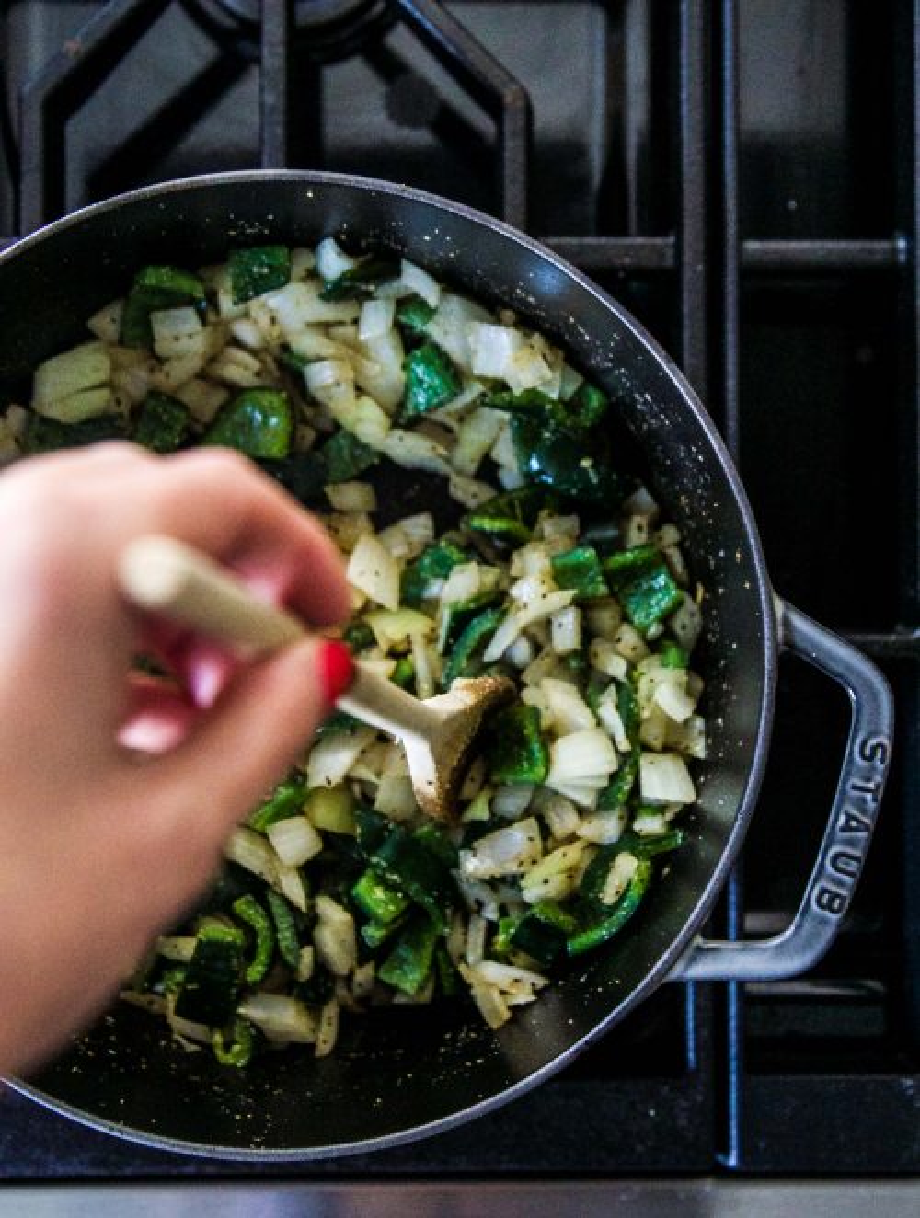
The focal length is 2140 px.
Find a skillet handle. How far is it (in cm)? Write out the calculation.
Location: (838, 830)
Edges: (775, 977), (863, 657)
Size in pixels = √((863 - 775)² + (977 - 657)²) = 332 px
Actual size ≈ 9.3 cm
Depth = focal length × actual size / size in pixels = 2140 × 9.3 / 332 = 59.9 cm
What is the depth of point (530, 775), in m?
0.653
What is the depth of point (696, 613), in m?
0.661
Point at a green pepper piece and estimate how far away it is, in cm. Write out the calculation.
Location: (567, 464)
Edges: (512, 431), (626, 497)
Size in pixels = √((626 - 512)² + (497 - 431)²) = 132 px
Actual size ≈ 4.1 cm
Depth = focal length × actual size / size in pixels = 2140 × 4.1 / 132 = 66.5 cm
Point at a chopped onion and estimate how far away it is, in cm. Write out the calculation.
Location: (335, 937)
Edges: (326, 896), (343, 976)
Size in pixels = √((343 - 326)² + (976 - 896)²) = 82 px
Actual size ≈ 2.5 cm
Depth = focal length × actual size / size in pixels = 2140 × 2.5 / 82 = 65.2 cm
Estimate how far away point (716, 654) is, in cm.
65.3
